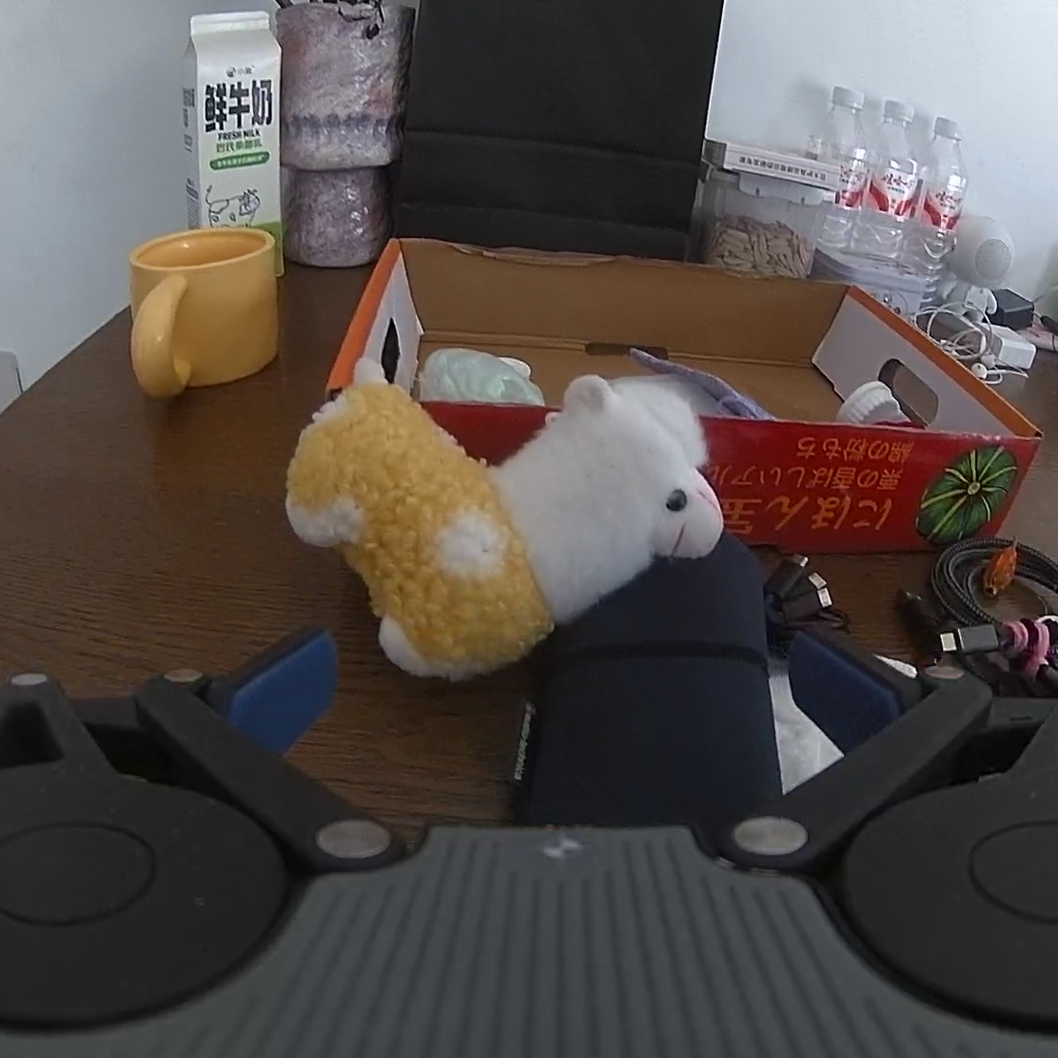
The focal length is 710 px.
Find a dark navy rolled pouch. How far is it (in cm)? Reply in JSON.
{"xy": [655, 678], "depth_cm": 19.5}
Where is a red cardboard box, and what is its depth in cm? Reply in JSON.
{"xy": [816, 479], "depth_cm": 28.6}
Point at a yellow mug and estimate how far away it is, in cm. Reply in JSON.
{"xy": [207, 312], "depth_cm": 36.5}
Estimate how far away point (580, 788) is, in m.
0.17
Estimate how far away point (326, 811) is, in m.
0.06
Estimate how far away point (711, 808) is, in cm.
15.9
